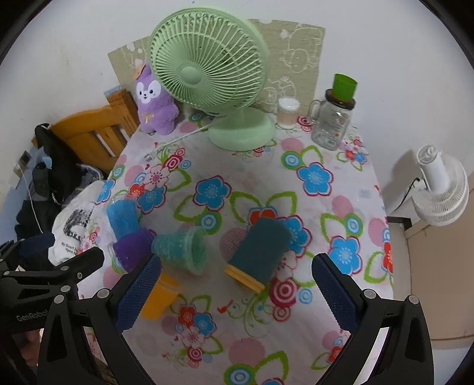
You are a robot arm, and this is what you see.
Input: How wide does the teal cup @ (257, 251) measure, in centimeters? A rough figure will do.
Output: Approximately 7 centimeters.
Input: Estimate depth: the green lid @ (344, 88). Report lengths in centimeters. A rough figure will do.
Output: Depth: 26 centimeters.
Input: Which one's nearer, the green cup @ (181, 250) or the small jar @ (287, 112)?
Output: Closer: the green cup
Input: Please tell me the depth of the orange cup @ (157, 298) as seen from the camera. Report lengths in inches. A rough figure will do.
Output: Its depth is about 9 inches.
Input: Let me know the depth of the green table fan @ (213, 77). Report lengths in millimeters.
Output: Close to 221 millimeters.
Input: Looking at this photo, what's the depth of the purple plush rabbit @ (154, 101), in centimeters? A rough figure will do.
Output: Looks like 39 centimeters.
